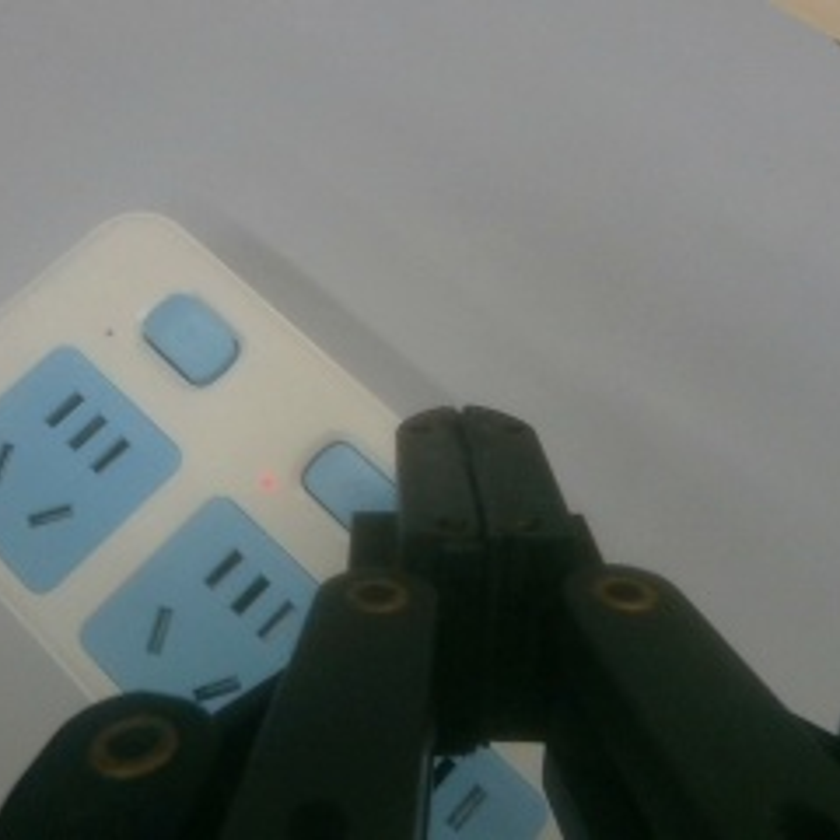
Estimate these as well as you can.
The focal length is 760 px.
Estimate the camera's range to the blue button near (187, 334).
14 centimeters.
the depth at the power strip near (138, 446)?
14 centimeters.
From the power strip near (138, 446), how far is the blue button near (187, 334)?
2 centimeters.
